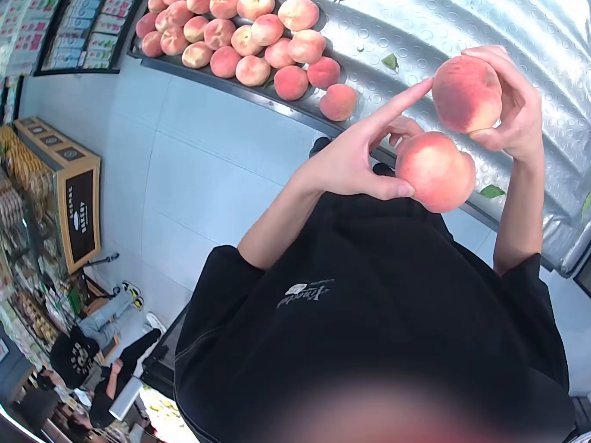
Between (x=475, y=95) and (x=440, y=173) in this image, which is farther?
(x=440, y=173)

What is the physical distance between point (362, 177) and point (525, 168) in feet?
0.68

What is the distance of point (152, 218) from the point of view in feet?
6.88

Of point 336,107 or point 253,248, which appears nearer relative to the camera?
point 253,248

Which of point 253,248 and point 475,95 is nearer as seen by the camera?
point 475,95

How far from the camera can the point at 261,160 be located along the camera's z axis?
1.58m

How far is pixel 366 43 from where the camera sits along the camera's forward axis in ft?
1.47

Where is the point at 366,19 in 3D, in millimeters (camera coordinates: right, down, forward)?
(123, -406, 402)

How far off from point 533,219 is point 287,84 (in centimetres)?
51.1

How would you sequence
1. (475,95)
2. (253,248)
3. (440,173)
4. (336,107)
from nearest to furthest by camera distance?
(475,95)
(440,173)
(253,248)
(336,107)

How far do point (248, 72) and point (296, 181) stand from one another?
1.155ft

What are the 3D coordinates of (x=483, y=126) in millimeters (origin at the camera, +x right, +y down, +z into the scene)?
(153, -82, 170)

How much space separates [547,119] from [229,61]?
739mm

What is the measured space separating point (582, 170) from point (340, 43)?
0.70 m

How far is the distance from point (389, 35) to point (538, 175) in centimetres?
39.4

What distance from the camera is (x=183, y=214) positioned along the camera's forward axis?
1.97 meters

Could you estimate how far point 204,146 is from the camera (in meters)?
1.69

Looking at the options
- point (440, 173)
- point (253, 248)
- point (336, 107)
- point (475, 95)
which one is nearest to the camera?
point (475, 95)

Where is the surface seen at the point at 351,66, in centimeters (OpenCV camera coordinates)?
(11.1, -34.1, 50.0)

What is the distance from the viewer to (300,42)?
1.404 ft

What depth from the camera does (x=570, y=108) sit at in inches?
11.82

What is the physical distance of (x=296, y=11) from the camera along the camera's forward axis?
388mm

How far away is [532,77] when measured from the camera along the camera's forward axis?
31.9 centimetres
